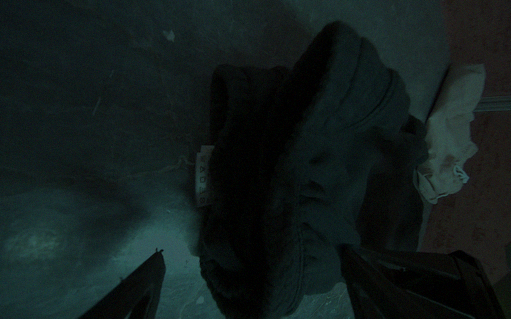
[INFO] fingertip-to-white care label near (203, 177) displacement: left: 1.4 inches / up: 0.6 inches / forward: 2.1 inches
